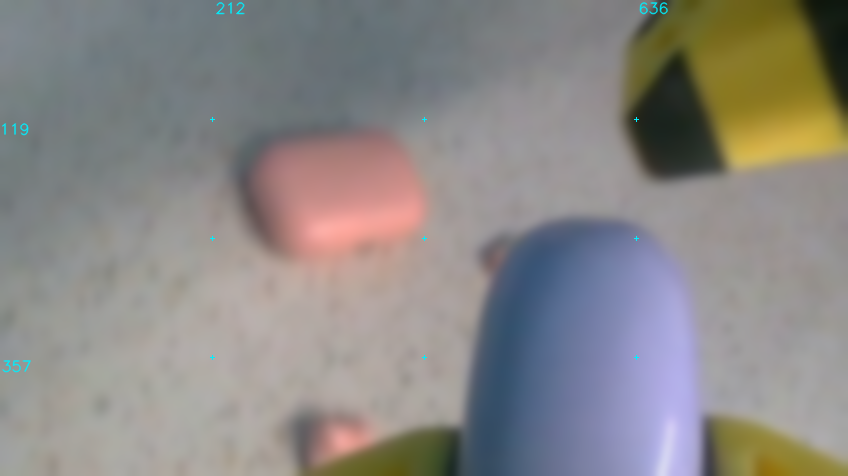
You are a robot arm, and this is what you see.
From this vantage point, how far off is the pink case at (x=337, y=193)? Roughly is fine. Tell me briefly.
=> Estimated at 0.31 m.
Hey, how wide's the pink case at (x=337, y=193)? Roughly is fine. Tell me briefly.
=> Approximately 0.06 m.
